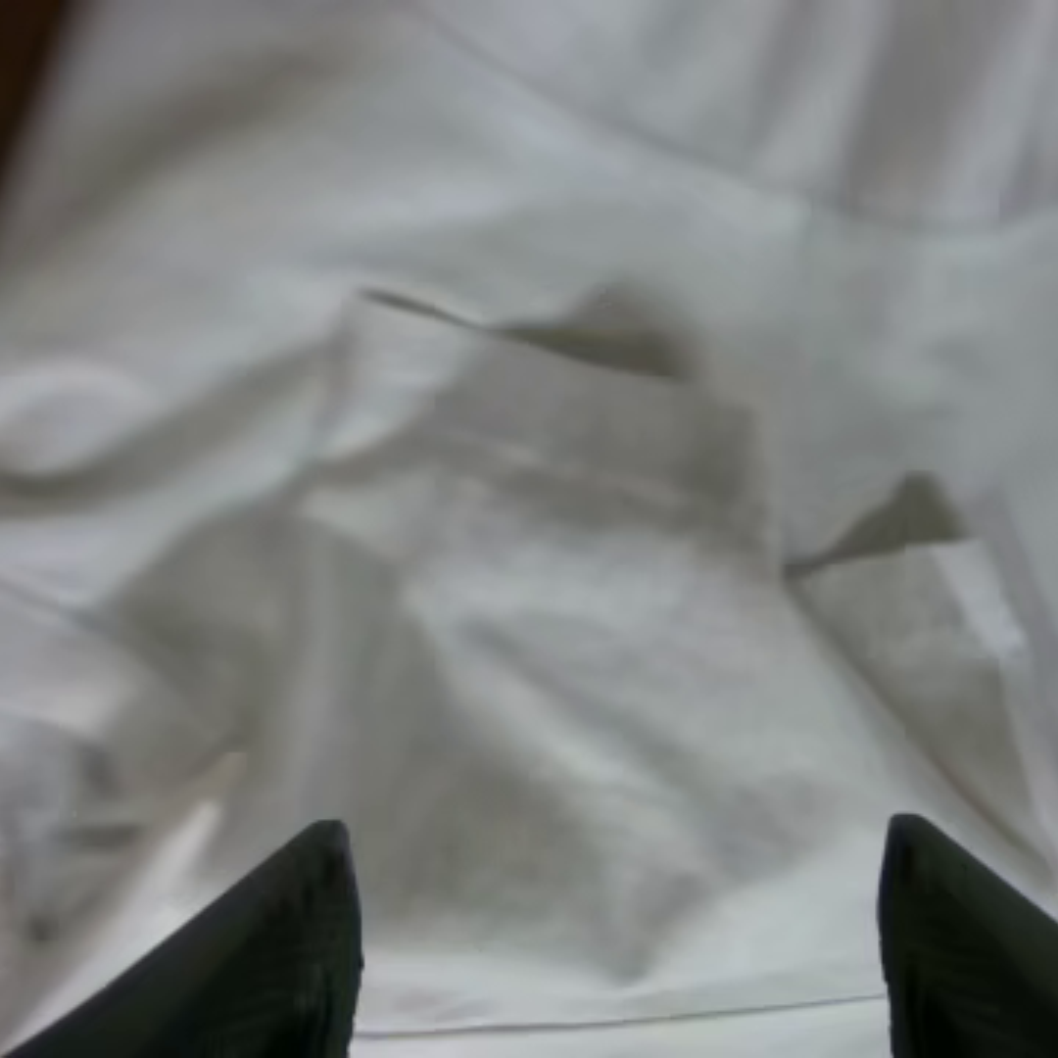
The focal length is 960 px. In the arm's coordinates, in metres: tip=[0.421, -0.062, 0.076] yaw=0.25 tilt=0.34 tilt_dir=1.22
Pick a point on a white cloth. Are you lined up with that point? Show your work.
White cloth: at (280, 559)
Spot straight below the gripper: (533, 632)
Offset right in the image ~ -0.044 m
Offset up in the image ~ 0.015 m
Image right, in the arm's axes = (cos(yaw), sin(yaw)) = (cos(0.25), sin(0.25)) = (0.969, 0.247)
Image up, in the arm's axes = (-sin(yaw), cos(yaw)) = (-0.247, 0.969)
Move = offset right * image right + offset up * image up = -0.044 * (0.969, 0.247) + 0.015 * (-0.247, 0.969) = (-0.046, 0.004) m
New position = tip + move = (0.421, -0.062) + (-0.046, 0.004) = (0.375, -0.058) m
Distance to move = sqrt((-0.046)**2 + 0.004**2) = 0.046 m
Lined up (within 0.02 m)? 0.046 >= 0.02, so no
